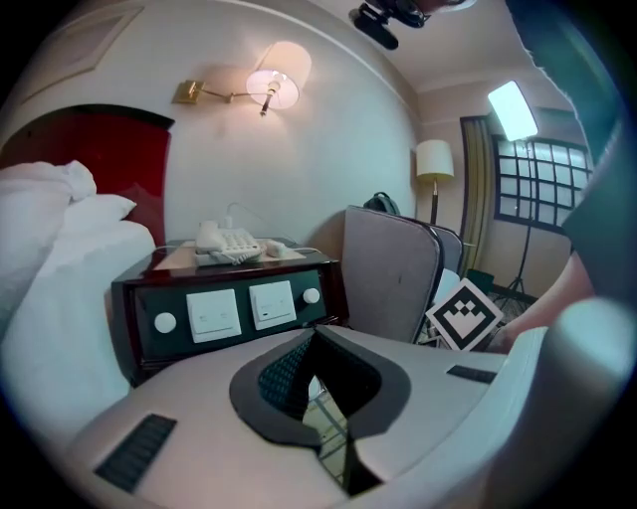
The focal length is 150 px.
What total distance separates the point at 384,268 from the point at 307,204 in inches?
20.95

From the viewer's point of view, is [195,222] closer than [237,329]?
No

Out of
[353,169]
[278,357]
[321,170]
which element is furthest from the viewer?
[353,169]

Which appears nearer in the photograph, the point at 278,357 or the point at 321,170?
the point at 278,357

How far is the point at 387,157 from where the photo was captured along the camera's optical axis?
46.08 inches

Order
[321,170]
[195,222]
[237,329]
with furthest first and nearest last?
[321,170] → [195,222] → [237,329]

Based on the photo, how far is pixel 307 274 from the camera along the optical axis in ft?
1.18

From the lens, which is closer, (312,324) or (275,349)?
(275,349)

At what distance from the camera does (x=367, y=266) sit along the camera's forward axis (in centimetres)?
72.2

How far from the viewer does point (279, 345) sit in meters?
0.07

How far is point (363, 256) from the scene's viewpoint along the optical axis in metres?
0.74

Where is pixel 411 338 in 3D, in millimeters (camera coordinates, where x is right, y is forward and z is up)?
(403, 507, -360)

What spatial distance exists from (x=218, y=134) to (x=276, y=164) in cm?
30.7

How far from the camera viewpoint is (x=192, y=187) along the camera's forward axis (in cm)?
50.6

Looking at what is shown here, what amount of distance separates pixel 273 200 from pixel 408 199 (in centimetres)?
158.6

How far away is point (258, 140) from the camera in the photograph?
604 millimetres

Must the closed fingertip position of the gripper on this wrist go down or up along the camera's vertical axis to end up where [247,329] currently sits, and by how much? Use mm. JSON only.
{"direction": "down", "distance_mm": 97}

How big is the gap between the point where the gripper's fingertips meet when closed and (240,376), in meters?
0.07

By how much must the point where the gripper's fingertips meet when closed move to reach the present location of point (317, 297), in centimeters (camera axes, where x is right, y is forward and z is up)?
(0.0, 22.0, -5.1)

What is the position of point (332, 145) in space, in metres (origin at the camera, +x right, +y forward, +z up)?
(0.122, 0.834, 0.668)

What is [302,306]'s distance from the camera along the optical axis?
33.0cm

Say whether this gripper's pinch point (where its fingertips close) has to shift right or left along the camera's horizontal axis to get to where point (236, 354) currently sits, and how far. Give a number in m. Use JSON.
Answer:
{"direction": "left", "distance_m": 0.046}

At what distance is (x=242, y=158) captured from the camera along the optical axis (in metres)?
0.59

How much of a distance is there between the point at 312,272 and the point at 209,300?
0.23m

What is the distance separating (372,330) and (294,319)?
57.9 centimetres

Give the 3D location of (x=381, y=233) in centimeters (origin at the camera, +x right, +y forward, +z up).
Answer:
(30.4, 63.7, 8.2)

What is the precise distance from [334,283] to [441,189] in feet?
6.66
